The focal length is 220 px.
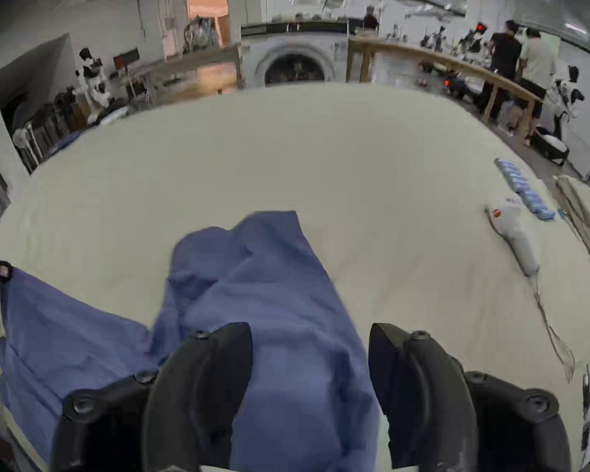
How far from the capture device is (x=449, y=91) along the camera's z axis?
8.224 feet

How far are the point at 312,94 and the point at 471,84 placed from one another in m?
3.764

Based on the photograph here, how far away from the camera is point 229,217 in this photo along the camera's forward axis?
0.887ft

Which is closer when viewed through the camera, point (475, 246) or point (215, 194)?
point (475, 246)

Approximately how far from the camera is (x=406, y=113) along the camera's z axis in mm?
478

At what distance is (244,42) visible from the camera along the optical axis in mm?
861

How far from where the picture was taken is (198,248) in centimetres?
22.2

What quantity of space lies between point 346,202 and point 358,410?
22.9 cm

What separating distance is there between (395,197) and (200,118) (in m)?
0.545

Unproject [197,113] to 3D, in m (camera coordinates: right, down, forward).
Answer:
(-0.298, -0.361, 0.553)

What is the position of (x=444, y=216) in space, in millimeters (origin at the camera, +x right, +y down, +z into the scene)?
(201, -26, 250)

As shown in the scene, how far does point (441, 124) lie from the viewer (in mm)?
444

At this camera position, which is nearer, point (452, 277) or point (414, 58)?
point (452, 277)

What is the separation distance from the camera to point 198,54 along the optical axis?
0.961m

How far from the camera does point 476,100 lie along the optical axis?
2.194m

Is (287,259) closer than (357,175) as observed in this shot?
Yes

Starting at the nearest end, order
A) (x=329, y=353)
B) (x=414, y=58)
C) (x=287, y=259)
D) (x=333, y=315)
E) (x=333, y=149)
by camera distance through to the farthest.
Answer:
1. (x=329, y=353)
2. (x=333, y=315)
3. (x=287, y=259)
4. (x=333, y=149)
5. (x=414, y=58)

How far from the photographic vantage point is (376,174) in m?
0.308

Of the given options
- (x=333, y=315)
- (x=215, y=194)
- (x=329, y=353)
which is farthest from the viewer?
(x=215, y=194)

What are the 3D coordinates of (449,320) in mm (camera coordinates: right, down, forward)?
(149, 84, 169)

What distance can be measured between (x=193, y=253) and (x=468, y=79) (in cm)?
432.6

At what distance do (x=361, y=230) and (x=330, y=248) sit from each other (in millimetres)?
45
